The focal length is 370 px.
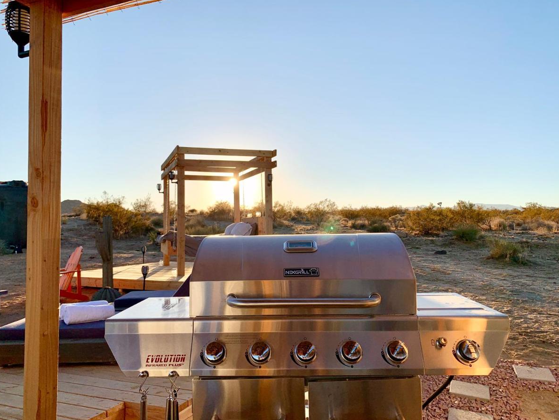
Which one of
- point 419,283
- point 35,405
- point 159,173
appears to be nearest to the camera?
point 35,405

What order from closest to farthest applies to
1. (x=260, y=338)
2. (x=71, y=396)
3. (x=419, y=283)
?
(x=260, y=338) → (x=71, y=396) → (x=419, y=283)

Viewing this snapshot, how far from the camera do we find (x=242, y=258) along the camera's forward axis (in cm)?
122

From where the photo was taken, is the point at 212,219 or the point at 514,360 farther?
the point at 212,219

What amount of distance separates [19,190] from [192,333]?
1453cm

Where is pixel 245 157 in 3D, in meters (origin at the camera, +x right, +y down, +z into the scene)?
(-0.65, -1.01, 7.10)

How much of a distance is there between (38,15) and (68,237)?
54.7 ft

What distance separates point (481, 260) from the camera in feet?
32.0

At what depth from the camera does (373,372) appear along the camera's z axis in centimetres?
113

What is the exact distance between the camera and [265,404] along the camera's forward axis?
1171mm

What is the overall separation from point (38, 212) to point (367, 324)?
54.5 inches

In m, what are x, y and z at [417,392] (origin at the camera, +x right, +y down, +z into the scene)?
(0.44, 0.59, 1.18)

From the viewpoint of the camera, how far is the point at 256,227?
23.6ft

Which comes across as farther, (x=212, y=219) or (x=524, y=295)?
(x=212, y=219)

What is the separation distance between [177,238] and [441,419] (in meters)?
5.37

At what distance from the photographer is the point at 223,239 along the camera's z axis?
52.3 inches

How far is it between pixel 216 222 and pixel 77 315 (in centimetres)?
1574

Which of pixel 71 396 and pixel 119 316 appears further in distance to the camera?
pixel 71 396

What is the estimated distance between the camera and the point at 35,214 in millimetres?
1539

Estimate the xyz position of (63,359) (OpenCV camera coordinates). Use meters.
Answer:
(-1.76, 1.22, 3.01)

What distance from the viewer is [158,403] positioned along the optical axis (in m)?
2.18

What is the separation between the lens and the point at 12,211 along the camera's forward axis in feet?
41.3

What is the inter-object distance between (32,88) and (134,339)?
1.17 m
